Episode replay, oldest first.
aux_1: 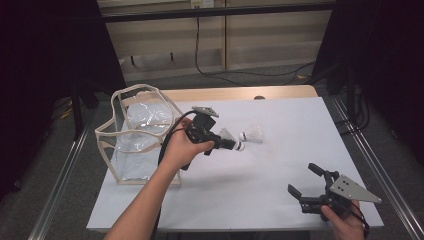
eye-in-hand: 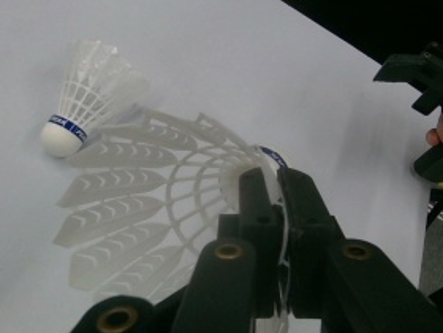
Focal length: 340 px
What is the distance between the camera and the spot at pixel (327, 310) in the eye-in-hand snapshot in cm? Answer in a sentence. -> The camera depth at the spot at pixel (327, 310) in the eye-in-hand snapshot is 7.4 cm.
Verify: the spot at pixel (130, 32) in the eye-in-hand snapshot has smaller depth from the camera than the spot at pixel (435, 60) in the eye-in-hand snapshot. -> no
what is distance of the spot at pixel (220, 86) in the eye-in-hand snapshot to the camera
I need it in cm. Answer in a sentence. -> The spot at pixel (220, 86) in the eye-in-hand snapshot appears at a camera distance of 33.5 cm.
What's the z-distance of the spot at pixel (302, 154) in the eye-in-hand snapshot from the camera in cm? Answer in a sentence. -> In camera coordinates, the spot at pixel (302, 154) in the eye-in-hand snapshot has a depth of 32.5 cm.
